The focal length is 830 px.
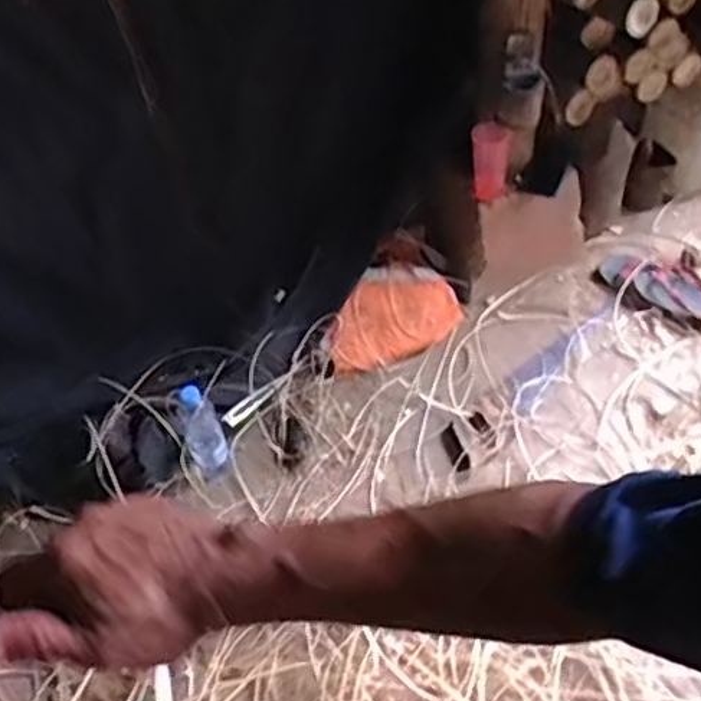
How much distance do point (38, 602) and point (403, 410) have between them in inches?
47.69

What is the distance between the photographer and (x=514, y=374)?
65.25 inches

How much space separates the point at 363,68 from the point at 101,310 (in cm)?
69.4

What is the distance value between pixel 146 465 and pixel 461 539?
121.3cm

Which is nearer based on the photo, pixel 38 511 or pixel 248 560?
pixel 248 560

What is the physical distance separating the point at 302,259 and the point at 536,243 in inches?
19.56

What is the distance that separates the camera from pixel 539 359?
5.518ft

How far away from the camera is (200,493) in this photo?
1560 millimetres

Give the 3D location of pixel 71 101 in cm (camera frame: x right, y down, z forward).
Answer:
(-45.8, -40.9, 137.5)

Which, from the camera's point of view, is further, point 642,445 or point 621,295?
point 621,295

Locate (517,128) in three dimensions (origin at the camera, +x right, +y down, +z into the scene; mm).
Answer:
(309, -411, 1520)

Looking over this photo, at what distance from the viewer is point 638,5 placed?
1.37 metres

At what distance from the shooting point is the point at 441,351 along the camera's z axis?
1.71 metres

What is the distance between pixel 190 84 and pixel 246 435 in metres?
0.73

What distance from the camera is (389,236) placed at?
5.820 feet

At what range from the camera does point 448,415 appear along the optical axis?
1.61m

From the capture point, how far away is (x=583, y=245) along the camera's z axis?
179.6 centimetres

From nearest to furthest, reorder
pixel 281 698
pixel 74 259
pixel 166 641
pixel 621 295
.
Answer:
1. pixel 166 641
2. pixel 281 698
3. pixel 74 259
4. pixel 621 295

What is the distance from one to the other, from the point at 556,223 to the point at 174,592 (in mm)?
1448

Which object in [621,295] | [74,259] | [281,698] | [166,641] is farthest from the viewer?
[621,295]

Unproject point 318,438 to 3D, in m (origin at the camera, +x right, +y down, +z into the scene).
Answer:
(-0.061, 0.169, 1.624)

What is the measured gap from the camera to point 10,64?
1338 mm

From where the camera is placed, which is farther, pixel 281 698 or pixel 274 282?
pixel 274 282
